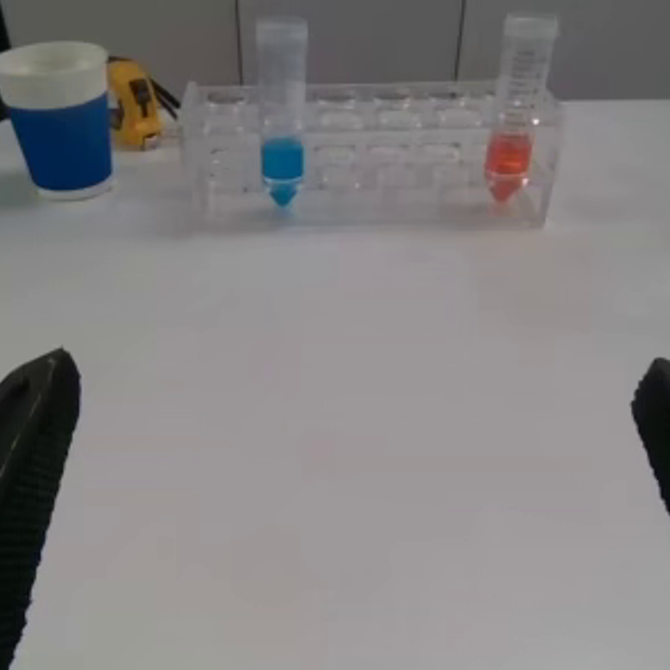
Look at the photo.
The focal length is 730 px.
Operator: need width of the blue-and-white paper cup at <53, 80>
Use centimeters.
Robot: 6 centimeters
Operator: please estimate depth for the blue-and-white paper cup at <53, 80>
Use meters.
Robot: Roughly 0.47 meters from the viewpoint.
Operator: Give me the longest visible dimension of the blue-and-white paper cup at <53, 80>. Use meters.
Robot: It's 0.11 meters long.
